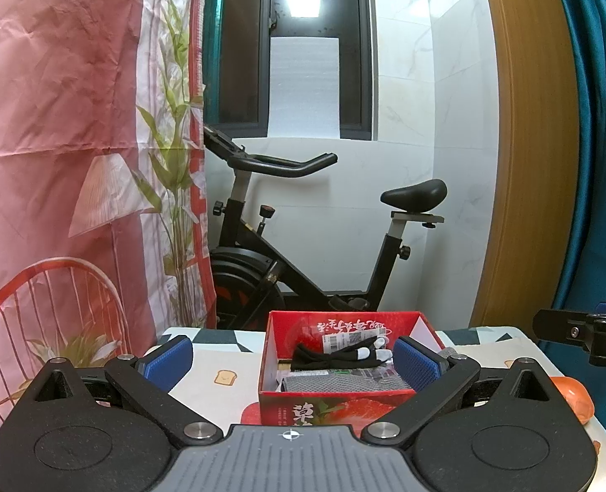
Prompt: In three-dimensional space, how far apart are the red box @ (331, 408) and the surface at (107, 359)? (in cm) No need to be exact.
Response: 40

Prompt: The surface at (379, 355) to the surface at (251, 58), how far? (in cm) No need to be exact.
Response: 145

Prompt: The red box @ (331, 408) is how far from the camera? (in cm) No need to be exact.
Response: 38

